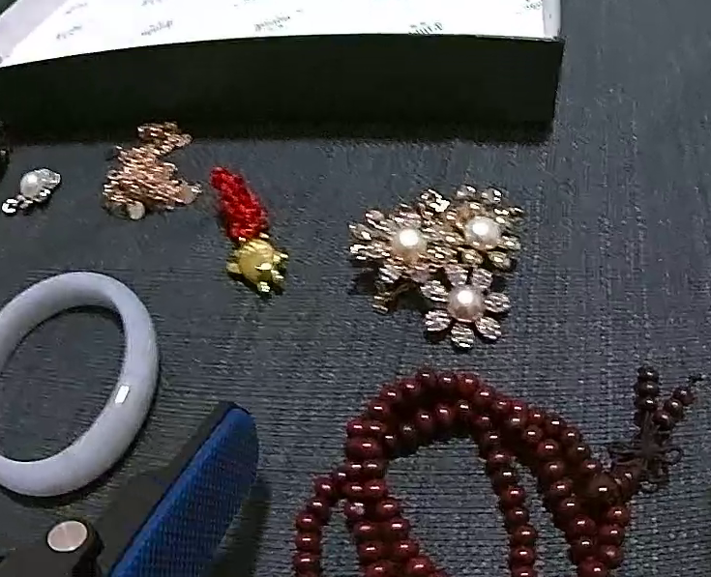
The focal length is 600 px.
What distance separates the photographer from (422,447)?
132 mm

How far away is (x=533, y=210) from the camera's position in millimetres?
173

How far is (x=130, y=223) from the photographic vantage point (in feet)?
0.647

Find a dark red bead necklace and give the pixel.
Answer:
(467, 537)

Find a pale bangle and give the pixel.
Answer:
(61, 383)

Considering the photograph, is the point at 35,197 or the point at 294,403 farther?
the point at 35,197

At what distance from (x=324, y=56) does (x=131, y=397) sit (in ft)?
0.406

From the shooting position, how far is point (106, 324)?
0.560 ft

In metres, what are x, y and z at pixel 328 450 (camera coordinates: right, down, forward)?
(-0.007, 0.038, 0.136)

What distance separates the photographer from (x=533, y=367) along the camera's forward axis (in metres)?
0.140

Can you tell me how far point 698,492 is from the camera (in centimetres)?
11.2

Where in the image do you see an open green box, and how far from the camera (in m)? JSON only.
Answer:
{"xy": [235, 93], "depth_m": 0.211}

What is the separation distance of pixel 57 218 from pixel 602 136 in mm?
203

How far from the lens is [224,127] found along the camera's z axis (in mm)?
222

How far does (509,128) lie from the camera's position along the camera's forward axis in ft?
0.655

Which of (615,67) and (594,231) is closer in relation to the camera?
(594,231)

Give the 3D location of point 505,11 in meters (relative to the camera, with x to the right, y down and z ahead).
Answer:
(0.065, -0.129, 0.250)

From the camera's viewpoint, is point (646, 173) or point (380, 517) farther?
point (646, 173)

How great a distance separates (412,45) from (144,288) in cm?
11.4

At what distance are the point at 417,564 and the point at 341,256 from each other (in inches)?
3.65
